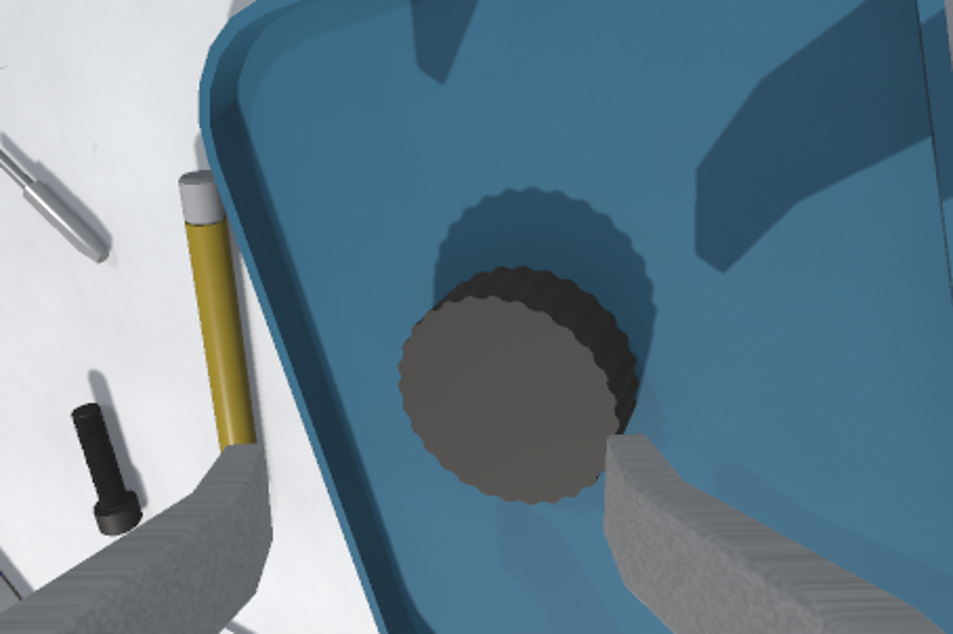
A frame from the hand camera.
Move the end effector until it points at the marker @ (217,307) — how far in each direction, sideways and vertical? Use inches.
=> Left 2.4 in; up 0.3 in.
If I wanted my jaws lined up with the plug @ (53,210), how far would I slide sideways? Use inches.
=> Left 4.6 in.
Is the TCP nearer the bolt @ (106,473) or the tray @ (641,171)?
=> The tray.
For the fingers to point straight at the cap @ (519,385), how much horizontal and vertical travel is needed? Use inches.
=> Right 0.7 in; up 0.3 in.
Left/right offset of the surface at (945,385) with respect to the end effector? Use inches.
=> Right 3.8 in.
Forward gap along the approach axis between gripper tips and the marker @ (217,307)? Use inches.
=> 3.2 in.
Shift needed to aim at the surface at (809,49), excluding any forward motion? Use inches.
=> Right 2.6 in; up 3.1 in.
